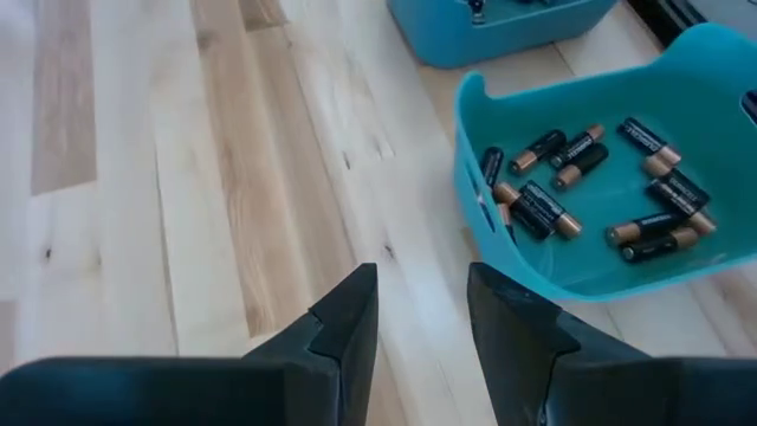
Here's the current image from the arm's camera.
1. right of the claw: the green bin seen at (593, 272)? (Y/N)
Y.
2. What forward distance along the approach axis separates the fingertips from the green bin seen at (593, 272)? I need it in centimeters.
13.2
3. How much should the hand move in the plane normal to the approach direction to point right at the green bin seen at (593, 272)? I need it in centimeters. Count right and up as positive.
(12.9, -6.9)
